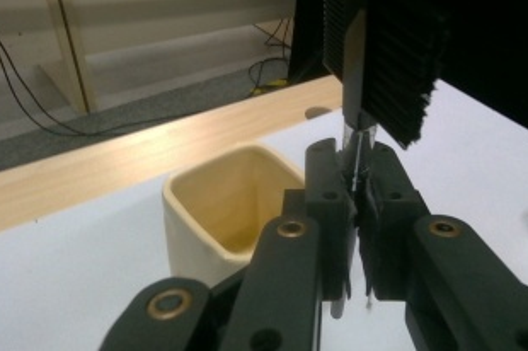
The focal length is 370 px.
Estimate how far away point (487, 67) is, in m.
1.06
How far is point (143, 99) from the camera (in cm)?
156.9
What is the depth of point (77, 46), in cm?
124.5
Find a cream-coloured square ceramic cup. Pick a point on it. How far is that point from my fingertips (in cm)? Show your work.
Where the fingertips would meet: at (343, 170), depth ≈ 11.4 cm
Cream-coloured square ceramic cup: at (225, 193), depth ≈ 27.0 cm
Forward = object depth - fingertip depth = 27.0 - 11.4 = 15.6 cm
Right of the fingertips ≈ -7.3 cm
Down from the fingertips ≈ 2.7 cm
Distance = √(forward² + right² + down²) = √(15.6² + (-7.3)² + 2.7²) = 17.4 cm
